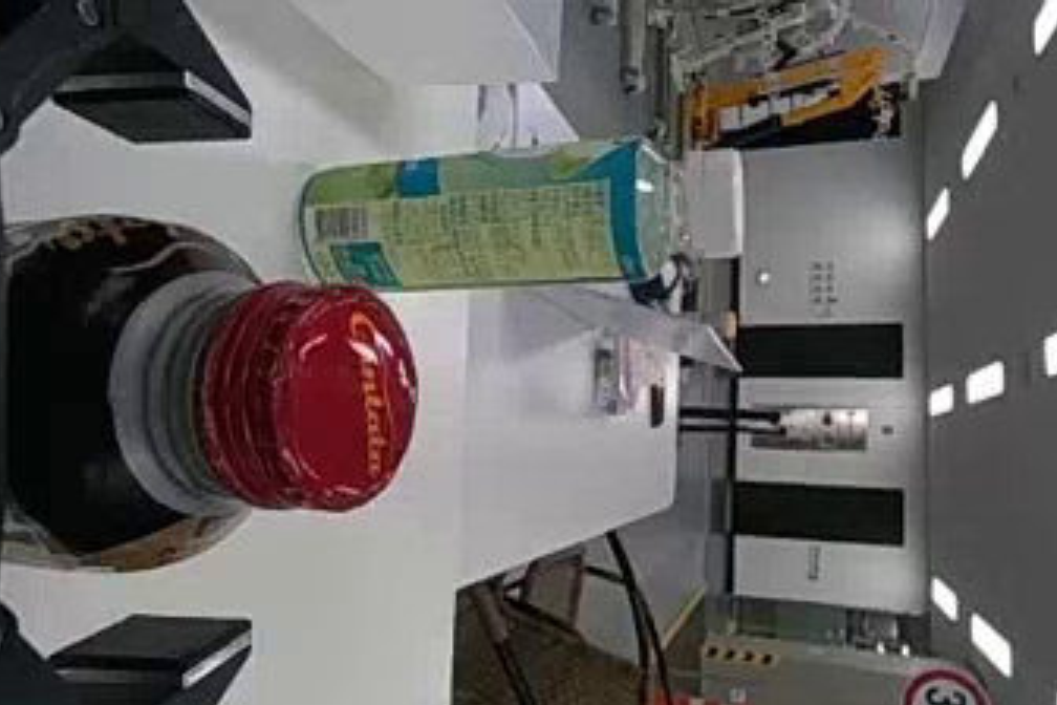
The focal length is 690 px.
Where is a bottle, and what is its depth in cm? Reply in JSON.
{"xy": [215, 388], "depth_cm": 10.0}
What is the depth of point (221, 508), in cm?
12.1
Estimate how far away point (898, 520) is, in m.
7.712
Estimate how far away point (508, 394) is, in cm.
78.1
